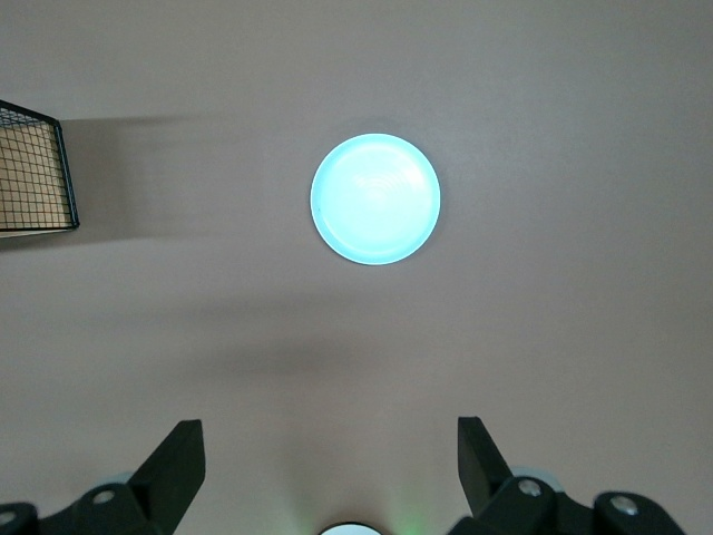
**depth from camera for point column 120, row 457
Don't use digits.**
sixty-nine centimetres

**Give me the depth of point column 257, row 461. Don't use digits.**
sixty-nine centimetres

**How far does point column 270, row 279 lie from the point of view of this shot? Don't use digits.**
sixty-five centimetres

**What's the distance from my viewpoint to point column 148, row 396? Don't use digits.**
sixty-seven centimetres

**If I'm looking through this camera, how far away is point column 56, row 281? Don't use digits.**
sixty-five centimetres

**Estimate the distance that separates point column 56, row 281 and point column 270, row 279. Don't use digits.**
thirty-three centimetres

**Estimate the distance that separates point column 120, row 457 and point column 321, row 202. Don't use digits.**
fifty-two centimetres

